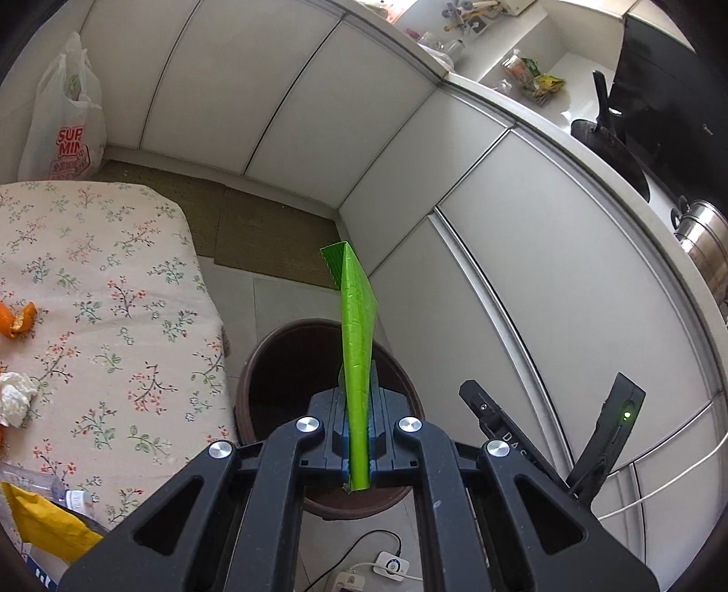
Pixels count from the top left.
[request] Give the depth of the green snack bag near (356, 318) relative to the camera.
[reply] 10.4cm
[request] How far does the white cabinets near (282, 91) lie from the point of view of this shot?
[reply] 64.6cm
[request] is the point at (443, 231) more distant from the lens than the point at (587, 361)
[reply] Yes
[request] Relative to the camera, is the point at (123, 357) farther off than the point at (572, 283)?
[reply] No
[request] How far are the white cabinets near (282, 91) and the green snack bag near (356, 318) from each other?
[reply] 86.5cm
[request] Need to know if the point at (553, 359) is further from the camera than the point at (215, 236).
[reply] No
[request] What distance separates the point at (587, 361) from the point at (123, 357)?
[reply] 65.7cm
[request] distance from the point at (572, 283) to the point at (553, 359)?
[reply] 14.2cm
